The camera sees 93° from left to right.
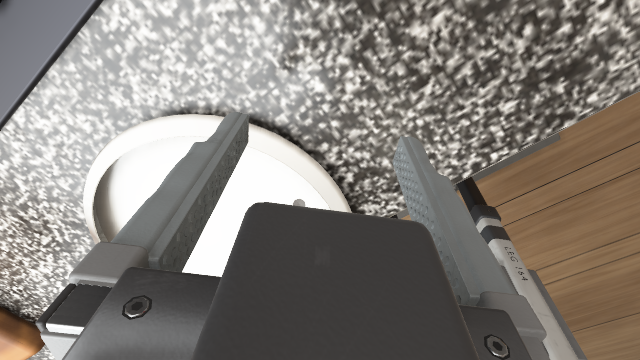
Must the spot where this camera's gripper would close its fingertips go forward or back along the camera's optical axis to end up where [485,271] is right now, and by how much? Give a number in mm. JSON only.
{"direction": "back", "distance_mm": 79}

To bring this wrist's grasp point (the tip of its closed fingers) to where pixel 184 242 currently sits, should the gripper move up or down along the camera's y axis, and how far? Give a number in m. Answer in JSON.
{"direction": "down", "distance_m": 0.041}

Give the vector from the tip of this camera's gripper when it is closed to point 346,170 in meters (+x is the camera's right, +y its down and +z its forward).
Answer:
(0.021, 0.014, 0.102)

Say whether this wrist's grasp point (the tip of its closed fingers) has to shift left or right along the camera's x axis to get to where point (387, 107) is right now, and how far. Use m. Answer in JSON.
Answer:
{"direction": "right", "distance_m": 0.051}

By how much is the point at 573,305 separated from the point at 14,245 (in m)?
2.346

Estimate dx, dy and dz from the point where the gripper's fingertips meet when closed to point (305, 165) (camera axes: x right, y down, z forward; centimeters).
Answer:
(-1.4, 1.1, 8.0)

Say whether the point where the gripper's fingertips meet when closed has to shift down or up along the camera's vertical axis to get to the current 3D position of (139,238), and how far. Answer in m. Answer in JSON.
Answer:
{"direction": "down", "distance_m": 0.038}

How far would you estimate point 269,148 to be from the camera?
9.42 inches

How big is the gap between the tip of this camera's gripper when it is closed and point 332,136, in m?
0.088

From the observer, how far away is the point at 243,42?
0.219m

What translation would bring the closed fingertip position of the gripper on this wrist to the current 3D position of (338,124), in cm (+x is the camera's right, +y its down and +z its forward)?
(1.3, -2.2, 8.0)

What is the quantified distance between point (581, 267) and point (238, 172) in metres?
1.983

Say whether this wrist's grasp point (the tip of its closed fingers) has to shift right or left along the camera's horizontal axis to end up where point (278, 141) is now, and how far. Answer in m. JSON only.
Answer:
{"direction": "left", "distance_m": 0.034}

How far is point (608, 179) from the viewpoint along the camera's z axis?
51.40 inches

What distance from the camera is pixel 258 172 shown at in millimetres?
272

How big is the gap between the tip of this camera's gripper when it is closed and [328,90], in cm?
8.1

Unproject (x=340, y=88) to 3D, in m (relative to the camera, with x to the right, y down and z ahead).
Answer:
(0.016, -0.069, 0.232)

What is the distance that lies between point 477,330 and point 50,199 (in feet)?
1.270

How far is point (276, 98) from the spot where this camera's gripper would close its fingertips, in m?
0.090

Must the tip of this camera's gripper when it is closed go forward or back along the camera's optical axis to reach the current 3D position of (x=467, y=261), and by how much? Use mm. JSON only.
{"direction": "back", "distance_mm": 77}
